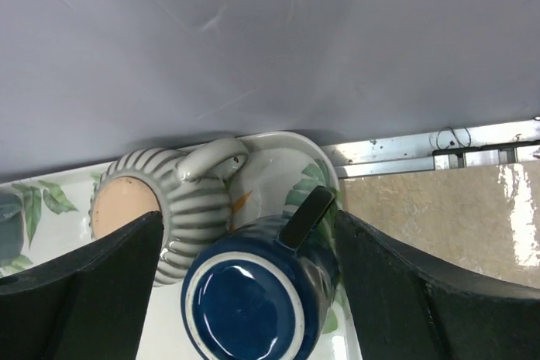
To grasp the mug at [169, 181], the jaws have to slide left.
Measured from the fingertips, the blue handle at [2, 204] is 30.7 cm away.
The remaining forward travel before the fingers are even with the mug at [169, 181] is 6.3 cm.
